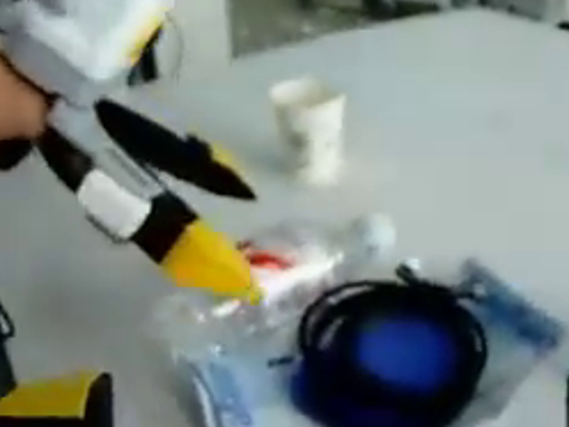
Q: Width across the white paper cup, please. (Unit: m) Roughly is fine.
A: 0.06m
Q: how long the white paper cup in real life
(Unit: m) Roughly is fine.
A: 0.10m
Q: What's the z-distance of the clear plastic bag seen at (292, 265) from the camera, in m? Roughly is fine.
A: 0.29m
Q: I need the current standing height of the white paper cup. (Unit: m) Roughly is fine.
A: 0.08m
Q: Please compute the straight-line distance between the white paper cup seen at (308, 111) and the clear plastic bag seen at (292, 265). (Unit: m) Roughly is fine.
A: 0.18m
